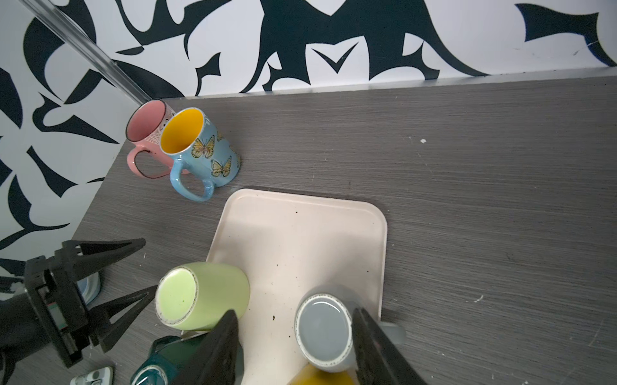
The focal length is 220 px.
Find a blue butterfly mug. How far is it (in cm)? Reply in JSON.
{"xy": [200, 151], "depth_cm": 33.8}
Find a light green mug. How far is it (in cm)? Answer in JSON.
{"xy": [202, 289], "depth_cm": 24.6}
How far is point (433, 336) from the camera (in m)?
0.25
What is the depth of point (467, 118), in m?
0.33
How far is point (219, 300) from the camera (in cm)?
26.6
